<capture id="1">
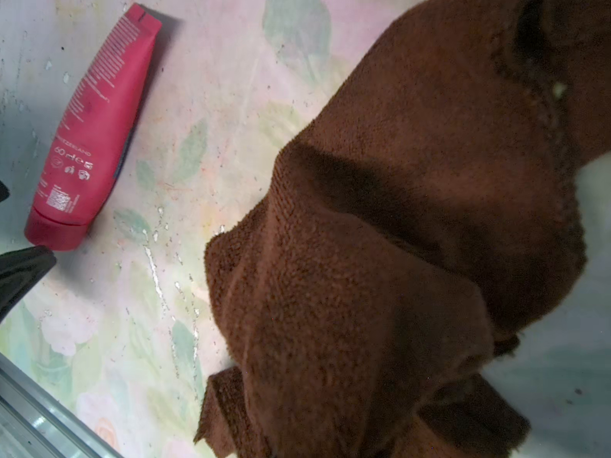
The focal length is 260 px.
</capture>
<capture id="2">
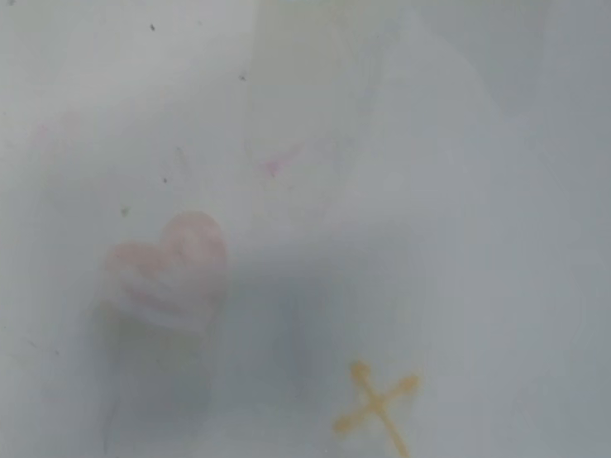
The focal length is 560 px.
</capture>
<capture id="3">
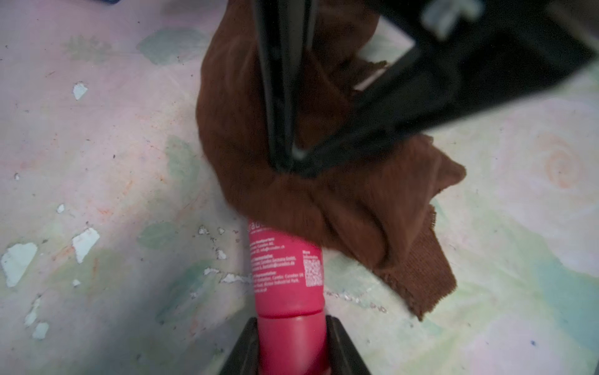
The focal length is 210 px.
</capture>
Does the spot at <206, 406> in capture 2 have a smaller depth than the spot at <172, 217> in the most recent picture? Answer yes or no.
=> No.
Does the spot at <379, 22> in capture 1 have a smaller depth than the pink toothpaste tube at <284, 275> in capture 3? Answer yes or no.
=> No.
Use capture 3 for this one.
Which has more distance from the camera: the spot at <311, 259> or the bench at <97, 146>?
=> bench at <97, 146>
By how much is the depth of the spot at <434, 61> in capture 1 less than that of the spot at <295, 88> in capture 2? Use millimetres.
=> 93
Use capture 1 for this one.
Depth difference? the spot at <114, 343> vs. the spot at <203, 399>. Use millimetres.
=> 38
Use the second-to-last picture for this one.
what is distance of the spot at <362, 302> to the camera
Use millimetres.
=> 171
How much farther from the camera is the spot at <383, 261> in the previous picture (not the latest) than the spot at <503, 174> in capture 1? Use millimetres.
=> 88
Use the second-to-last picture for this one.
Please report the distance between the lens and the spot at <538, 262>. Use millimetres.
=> 185
